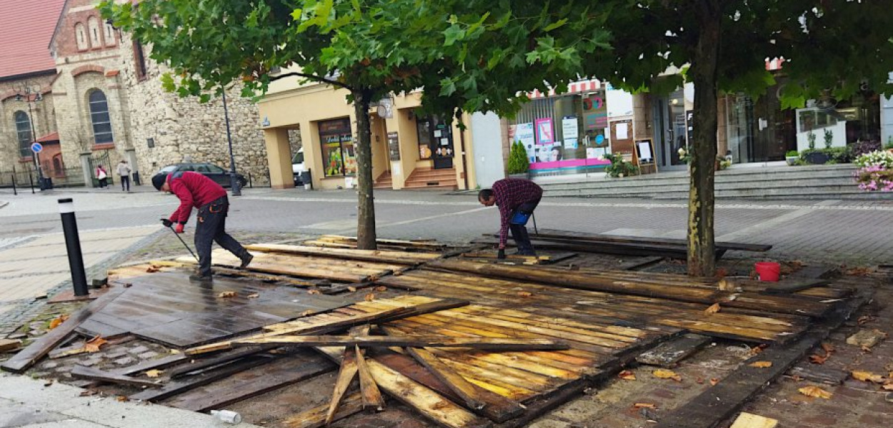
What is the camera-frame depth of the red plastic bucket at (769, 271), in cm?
712.9
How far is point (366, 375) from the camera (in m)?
4.484
